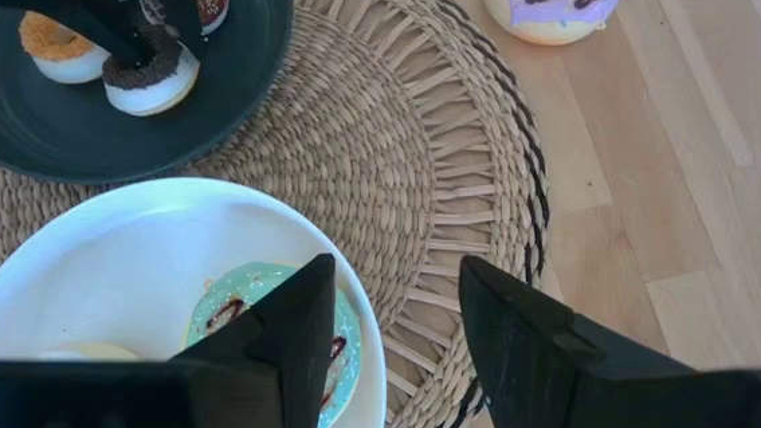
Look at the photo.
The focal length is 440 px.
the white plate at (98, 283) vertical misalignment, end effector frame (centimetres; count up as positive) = -5.8
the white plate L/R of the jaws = left
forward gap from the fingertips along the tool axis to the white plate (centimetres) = 10.0
